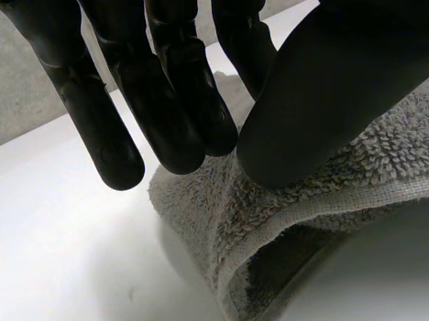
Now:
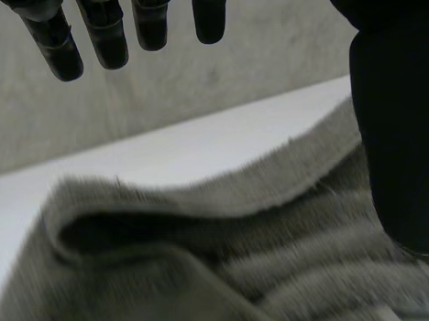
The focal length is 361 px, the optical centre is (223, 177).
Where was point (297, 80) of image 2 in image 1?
[273, 5]
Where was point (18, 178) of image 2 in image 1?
[28, 139]
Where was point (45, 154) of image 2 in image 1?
[46, 113]
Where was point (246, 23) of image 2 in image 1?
out of view
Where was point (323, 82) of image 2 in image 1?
[298, 3]
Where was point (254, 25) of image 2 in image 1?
out of view
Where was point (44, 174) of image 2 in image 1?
[51, 130]
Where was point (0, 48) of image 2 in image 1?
out of view
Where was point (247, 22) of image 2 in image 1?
out of view
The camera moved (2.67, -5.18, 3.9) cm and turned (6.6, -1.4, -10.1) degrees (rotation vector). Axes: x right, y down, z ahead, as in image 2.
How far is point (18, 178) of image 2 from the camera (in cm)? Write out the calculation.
Match in image 1: (28, 139)
Lens distortion: small
Without the rotation = (28, 139) rotated by (-6.6, 1.4, 10.1) degrees = (47, 149)
Disparity in x = 47 - 18 = 29 px
Pixels from centre = 47 - 223 = -176 px
Depth = (focal length * move right - pixels from centre * move ahead) / disparity = (361 * 2.67 - (-176) * 3.9) / 29 = (963.87 - (-686.4)) / 29 = 1650.27 / 29 = 56.9 cm
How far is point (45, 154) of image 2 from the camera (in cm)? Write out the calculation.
Match in image 1: (46, 113)
Lens distortion: small
Without the rotation = (46, 113) rotated by (-6.6, 1.4, 10.1) degrees = (70, 127)
Disparity in y = 127 - 154 = -27 px
Pixels from centre = 127 - 177 = -50 px
Depth = (focal length * move down - pixels from centre * move ahead) / disparity = (361 * (-5.18) - (-50) * 3.9) / (-27) = (-1869.98 - (-195)) / (-27) = -1674.98 / (-27) = 62.0 cm
